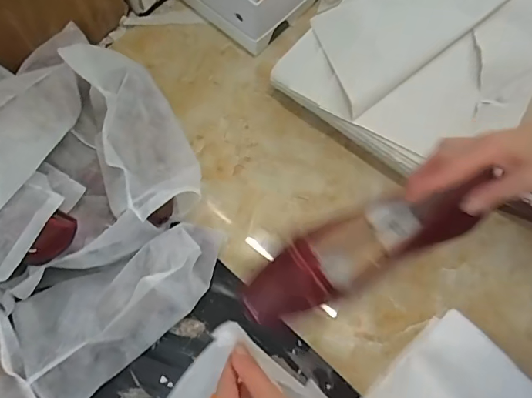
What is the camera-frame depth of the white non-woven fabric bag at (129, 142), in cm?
60.5
